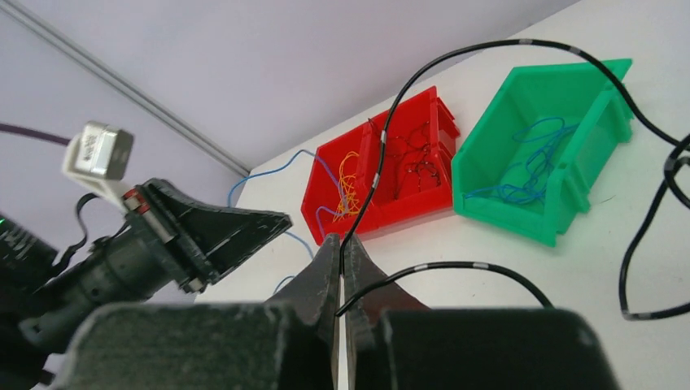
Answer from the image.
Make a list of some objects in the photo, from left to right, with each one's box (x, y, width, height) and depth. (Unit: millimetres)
red plastic bin: [302, 87, 158, 158], 534 mm
green plastic bin: [452, 63, 180, 183], 314 mm
blue cable: [465, 116, 113, 89], 409 mm

